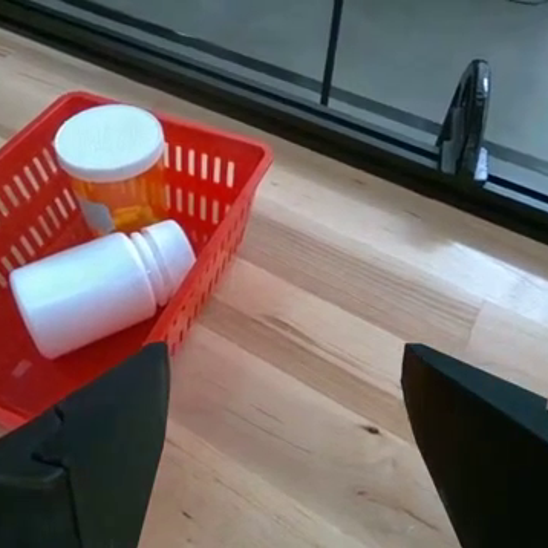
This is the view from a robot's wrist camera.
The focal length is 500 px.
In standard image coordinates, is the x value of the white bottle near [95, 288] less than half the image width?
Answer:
Yes.
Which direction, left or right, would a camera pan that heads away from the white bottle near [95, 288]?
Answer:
Right.
